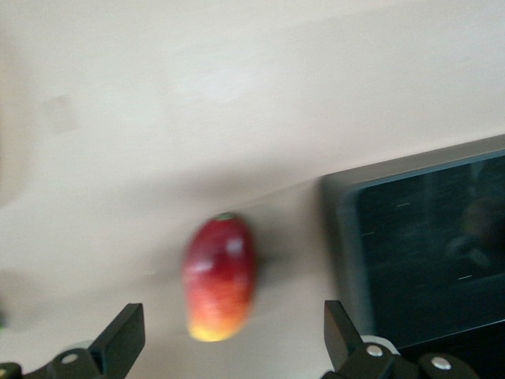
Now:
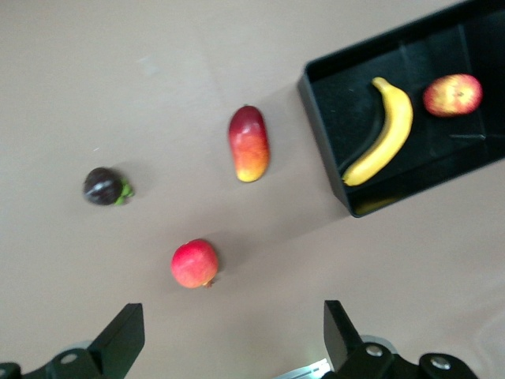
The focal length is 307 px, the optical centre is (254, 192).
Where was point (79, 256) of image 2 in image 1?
out of view
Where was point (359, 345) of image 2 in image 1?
on the gripper
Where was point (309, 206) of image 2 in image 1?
[303, 367]
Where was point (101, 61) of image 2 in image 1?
out of view
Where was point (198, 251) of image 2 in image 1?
out of view
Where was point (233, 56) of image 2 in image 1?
[217, 118]
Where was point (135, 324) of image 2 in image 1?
on the gripper
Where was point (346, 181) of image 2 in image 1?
hidden
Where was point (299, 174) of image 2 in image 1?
[296, 318]
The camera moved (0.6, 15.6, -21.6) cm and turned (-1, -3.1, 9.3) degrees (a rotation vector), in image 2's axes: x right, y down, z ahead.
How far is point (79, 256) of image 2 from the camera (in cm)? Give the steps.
Match in image 1: out of view, so can't triangulate
Depth ~ 54.6 cm
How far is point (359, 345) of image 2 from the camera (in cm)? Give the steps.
Match in image 1: it moves with the camera, so can't triangulate
Depth ~ 11.1 cm
